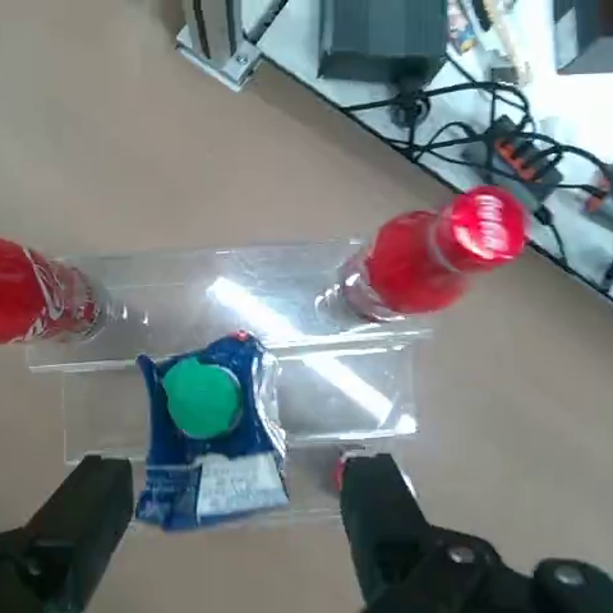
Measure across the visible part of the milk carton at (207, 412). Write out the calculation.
Physical span ≈ 7.6 cm
Opposite edges: (204, 349), (213, 525)
Span in pixels = √((213 - 204)² + (525 - 349)²) = 176 px
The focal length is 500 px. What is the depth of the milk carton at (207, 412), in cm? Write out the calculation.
Depth = focal length · physical span / span in pixels = 500 · 7.6 / 176 = 21.6 cm
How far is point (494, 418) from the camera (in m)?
0.499
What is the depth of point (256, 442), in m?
0.212
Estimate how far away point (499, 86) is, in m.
0.498
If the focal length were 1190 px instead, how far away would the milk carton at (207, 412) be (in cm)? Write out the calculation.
Depth = focal length · physical span / span in pixels = 1190 · 7.6 / 176 = 51.4 cm
